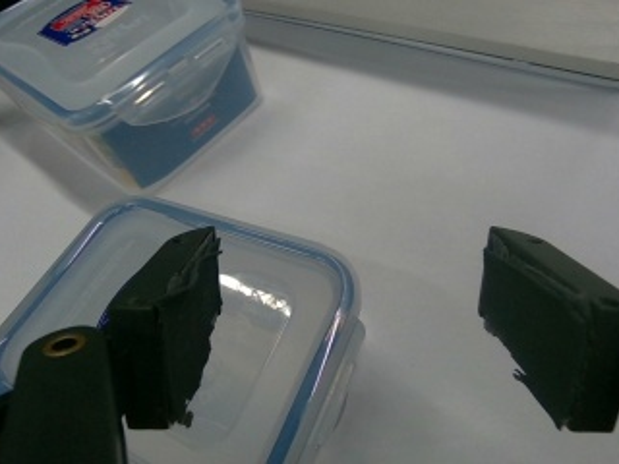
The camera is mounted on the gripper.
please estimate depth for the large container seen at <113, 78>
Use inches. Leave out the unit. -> 8.7
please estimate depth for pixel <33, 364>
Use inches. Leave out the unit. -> 2.4
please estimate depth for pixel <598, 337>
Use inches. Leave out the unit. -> 2.6
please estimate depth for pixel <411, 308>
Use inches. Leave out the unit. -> 7.2
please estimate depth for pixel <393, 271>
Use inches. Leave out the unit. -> 7.7
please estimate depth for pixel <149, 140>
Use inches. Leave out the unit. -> 9.6
